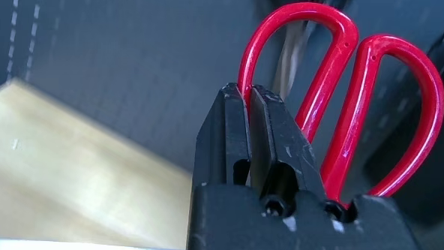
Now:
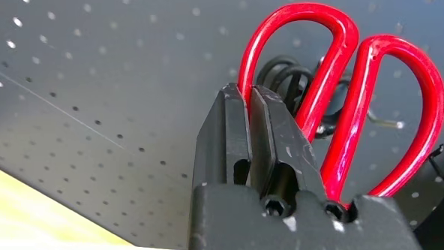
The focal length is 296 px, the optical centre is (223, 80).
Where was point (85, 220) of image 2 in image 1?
[115, 141]
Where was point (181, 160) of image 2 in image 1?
[194, 72]
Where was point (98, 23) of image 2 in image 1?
out of view
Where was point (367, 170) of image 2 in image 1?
hidden
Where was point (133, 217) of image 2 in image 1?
[156, 136]
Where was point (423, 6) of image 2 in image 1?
out of view
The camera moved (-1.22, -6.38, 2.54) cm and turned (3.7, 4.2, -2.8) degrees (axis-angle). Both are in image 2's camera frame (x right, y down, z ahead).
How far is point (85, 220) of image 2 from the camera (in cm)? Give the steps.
Match in image 1: (115, 141)
Lens distortion: small
Corrected for the turn = (115, 141) rotated by (-3.7, -4.2, 2.8) degrees = (84, 157)
Parallax in y = 157 - 220 = -63 px
Pixels from centre = 157 - 80 = 77 px
Depth = (focal length · move down - pixels from centre · move ahead) / parallax = (296 · (-6.38) - 77 · 2.54) / (-63) = (-1888.48 - 195.58) / (-63) = -2084.06 / (-63) = 33.1 cm
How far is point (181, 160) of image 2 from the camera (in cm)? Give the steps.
Match in image 1: (194, 72)
Lens distortion: small
Corrected for the turn = (194, 72) rotated by (-3.7, -4.2, 2.8) degrees = (172, 89)
Parallax in y = 89 - 160 = -71 px
Pixels from centre = 89 - 80 = 9 px
Depth = (focal length · move down - pixels from centre · move ahead) / parallax = (296 · (-6.38) - 9 · 2.54) / (-71) = (-1888.48 - 22.86) / (-71) = -1911.34 / (-71) = 26.9 cm
